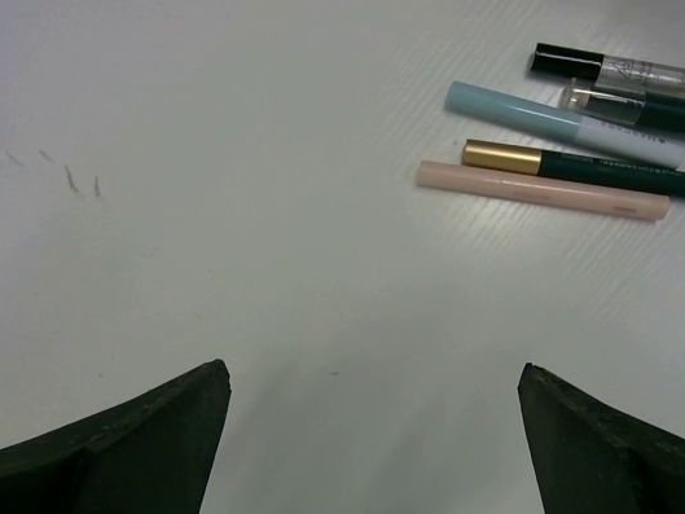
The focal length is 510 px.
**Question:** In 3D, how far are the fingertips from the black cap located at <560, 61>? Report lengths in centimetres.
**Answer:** Approx. 20.1cm.

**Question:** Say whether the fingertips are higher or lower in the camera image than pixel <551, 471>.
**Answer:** Higher.

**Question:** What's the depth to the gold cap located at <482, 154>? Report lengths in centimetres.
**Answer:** Approx. 26.4cm.

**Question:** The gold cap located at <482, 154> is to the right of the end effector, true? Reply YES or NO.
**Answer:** YES.

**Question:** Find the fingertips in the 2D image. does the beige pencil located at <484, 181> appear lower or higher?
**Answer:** Higher.

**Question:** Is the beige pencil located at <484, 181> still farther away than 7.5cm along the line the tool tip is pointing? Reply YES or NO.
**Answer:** YES.

